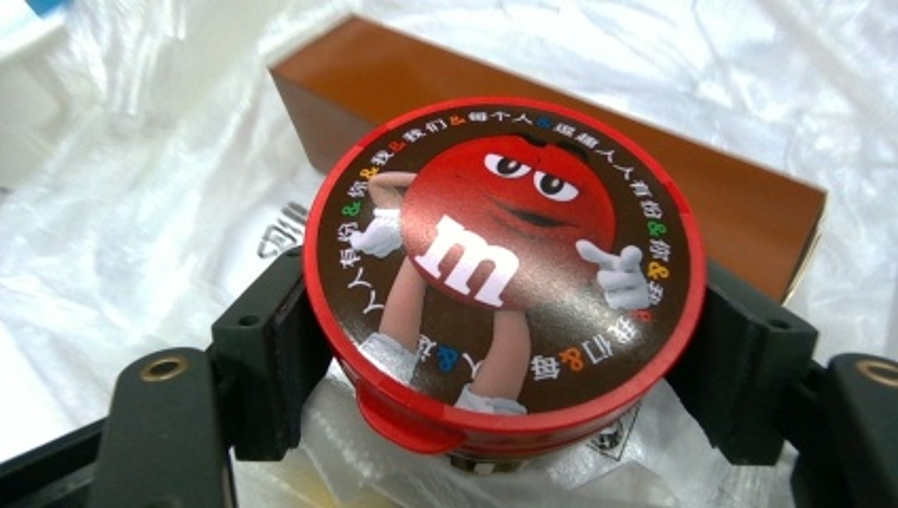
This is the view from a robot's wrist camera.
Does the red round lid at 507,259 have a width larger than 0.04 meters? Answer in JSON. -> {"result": true}
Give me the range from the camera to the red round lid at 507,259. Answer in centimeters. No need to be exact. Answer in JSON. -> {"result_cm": 8}
